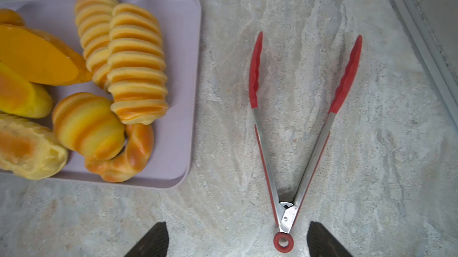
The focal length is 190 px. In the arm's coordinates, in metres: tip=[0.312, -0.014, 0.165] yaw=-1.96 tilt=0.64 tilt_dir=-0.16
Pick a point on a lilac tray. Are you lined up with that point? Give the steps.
Lilac tray: at (178, 92)
Spot straight below the gripper: (253, 186)
Error right in the picture ≈ -0.105 m
Error up in the picture ≈ 0.122 m
Picture right, in the arm's axes = (cos(yaw), sin(yaw)) = (cos(-1.96), sin(-1.96)) = (-0.379, -0.925)
Picture up, in the arm's axes = (-sin(yaw), cos(yaw)) = (0.925, -0.379)
Move = error right · picture right + error up · picture up = -0.105 · (-0.379, -0.925) + 0.122 · (0.925, -0.379) = (0.153, 0.051) m
Goal = tip + move = (0.312, -0.014) + (0.153, 0.051) = (0.465, 0.037) m
Distance to move = √(0.153² + 0.051²) = 0.161 m
Lined up (within 0.02 m)? 0.161 ≥ 0.02, so no
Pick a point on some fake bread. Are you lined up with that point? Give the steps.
Fake bread: at (124, 63)
Spot straight below the gripper: (253, 186)
Error right in the picture ≈ -0.146 m
Error up in the picture ≈ 0.140 m
Picture right, in the arm's axes = (cos(yaw), sin(yaw)) = (cos(-1.96), sin(-1.96)) = (-0.379, -0.925)
Picture up, in the arm's axes = (-sin(yaw), cos(yaw)) = (0.925, -0.379)
Move = error right · picture right + error up · picture up = -0.146 · (-0.379, -0.925) + 0.140 · (0.925, -0.379) = (0.185, 0.082) m
Goal = tip + move = (0.312, -0.014) + (0.185, 0.082) = (0.497, 0.068) m
Distance to move = √(0.185² + 0.082²) = 0.202 m
Lined up (within 0.02 m)? 0.202 ≥ 0.02, so no
